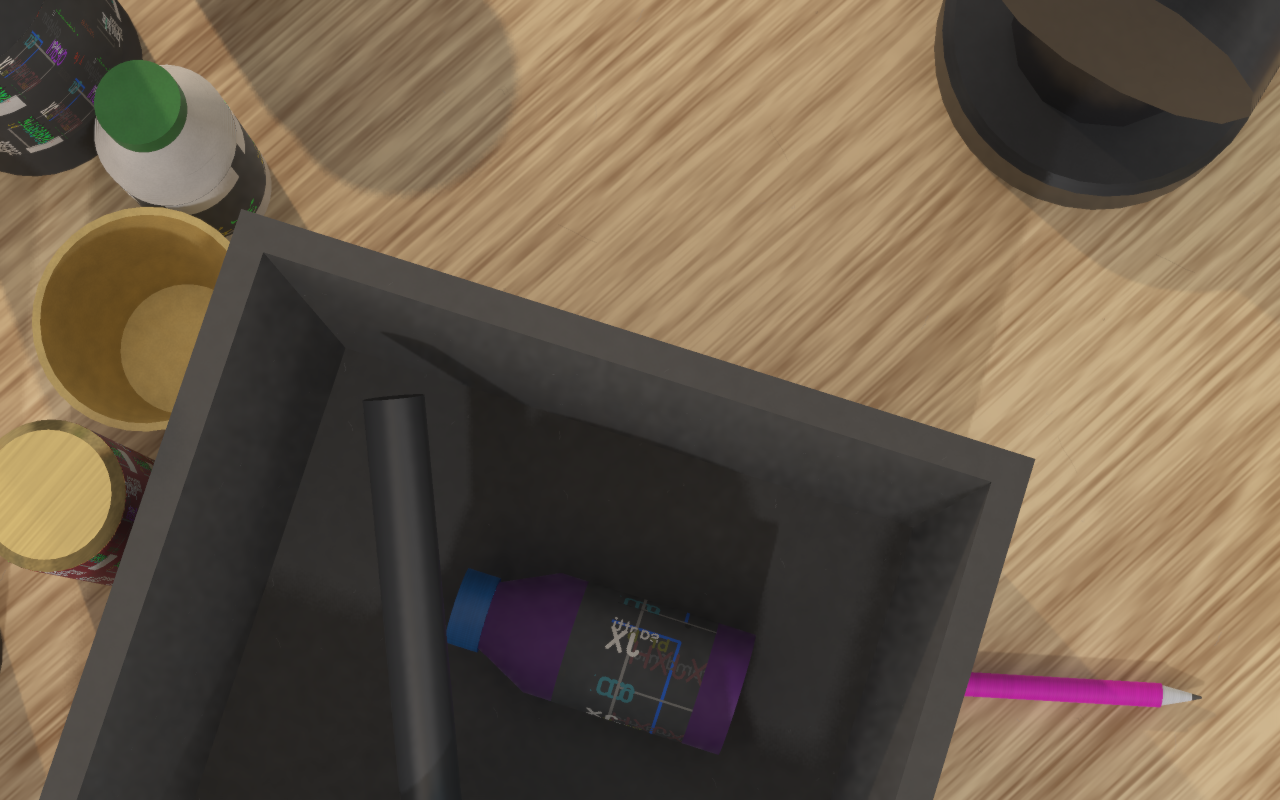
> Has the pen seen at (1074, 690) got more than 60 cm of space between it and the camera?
yep
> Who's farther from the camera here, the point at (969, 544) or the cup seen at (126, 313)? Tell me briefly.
The cup seen at (126, 313), I'd say.
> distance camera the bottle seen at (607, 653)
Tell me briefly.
Approximately 91.8 cm.
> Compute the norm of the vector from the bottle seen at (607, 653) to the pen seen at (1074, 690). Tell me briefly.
Roughly 18.8 cm.
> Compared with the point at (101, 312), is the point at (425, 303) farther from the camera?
nope
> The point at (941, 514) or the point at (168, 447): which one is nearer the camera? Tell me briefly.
Going with the point at (168, 447).
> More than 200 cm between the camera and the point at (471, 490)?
nope
